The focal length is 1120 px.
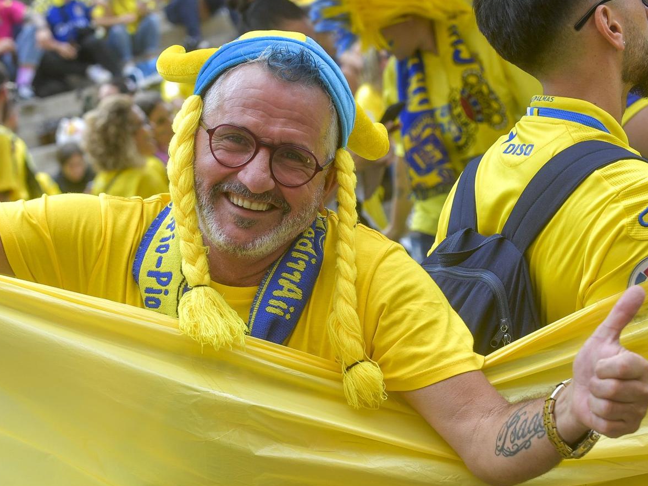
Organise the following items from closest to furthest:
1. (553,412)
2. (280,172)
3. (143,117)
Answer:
(553,412) → (280,172) → (143,117)

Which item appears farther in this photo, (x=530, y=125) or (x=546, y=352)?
(x=530, y=125)

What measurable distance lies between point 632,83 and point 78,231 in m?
1.44

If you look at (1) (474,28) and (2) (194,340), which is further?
(1) (474,28)

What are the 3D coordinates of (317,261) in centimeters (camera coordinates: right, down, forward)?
(-1, 4, 247)

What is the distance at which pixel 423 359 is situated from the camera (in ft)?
7.44

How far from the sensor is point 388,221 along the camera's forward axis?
7023mm

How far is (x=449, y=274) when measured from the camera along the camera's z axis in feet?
8.77

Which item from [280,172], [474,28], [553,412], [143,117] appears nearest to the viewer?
[553,412]

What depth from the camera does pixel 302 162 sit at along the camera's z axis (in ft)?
8.05

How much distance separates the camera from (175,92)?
9451 millimetres

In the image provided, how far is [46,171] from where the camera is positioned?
11301 mm

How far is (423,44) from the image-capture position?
5235 millimetres

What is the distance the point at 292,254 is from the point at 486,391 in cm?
52

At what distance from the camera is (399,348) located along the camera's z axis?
2.30m

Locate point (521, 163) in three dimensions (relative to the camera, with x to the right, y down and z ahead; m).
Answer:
(0.48, -0.19, 2.76)

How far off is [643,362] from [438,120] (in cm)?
348

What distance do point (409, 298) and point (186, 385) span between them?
20.0 inches

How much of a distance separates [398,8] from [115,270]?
2923mm

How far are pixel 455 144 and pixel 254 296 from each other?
9.69 feet

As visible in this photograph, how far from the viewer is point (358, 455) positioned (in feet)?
7.42

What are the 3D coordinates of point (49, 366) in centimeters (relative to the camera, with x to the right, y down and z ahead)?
(-56, 25, 226)
